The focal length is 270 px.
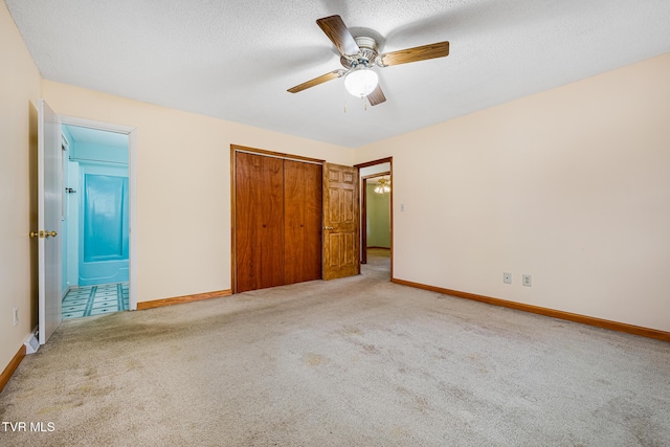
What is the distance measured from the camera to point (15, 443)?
4.10 feet

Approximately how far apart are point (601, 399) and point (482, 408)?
73 cm

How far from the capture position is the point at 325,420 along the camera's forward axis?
4.58 ft

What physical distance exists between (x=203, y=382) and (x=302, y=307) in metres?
1.62

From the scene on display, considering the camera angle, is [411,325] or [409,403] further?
[411,325]

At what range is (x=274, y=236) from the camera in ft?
14.4

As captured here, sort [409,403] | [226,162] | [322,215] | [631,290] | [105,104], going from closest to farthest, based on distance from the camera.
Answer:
1. [409,403]
2. [631,290]
3. [105,104]
4. [226,162]
5. [322,215]

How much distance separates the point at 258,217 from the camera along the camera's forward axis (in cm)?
419

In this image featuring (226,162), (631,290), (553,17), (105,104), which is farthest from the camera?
(226,162)

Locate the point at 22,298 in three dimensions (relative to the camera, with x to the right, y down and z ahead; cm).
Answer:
(-239, 58, 209)

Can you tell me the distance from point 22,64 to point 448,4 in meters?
3.19

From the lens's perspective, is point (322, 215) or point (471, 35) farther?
point (322, 215)

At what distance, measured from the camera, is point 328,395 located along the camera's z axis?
5.25ft

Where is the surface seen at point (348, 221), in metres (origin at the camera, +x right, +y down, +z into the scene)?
(0.25, -0.04, 5.16)

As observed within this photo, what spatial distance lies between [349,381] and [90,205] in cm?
593

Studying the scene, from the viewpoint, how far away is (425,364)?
1946mm

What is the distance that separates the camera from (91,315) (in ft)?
9.94

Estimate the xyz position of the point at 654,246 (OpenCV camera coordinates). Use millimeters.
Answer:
(2794, 201, 2387)

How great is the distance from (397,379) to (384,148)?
12.6 feet

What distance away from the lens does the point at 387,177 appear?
29.3 ft

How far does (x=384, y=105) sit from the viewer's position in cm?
329

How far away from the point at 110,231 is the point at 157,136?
3197 mm

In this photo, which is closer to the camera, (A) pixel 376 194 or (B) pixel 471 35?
(B) pixel 471 35
